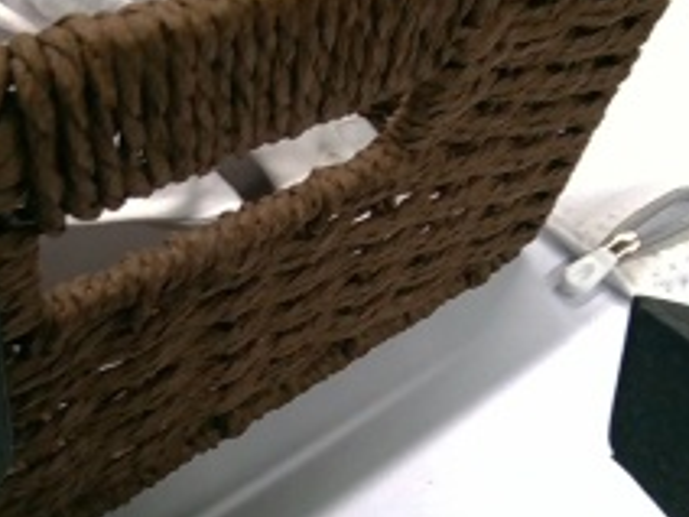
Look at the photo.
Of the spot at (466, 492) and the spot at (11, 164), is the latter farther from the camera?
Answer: No.
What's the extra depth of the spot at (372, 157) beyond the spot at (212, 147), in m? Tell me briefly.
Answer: The spot at (372, 157) is 0.048 m farther back.
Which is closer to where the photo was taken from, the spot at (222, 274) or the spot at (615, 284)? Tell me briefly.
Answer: The spot at (222, 274), by the look of it.
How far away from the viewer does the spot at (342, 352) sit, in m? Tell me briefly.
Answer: Estimated at 0.192 m.
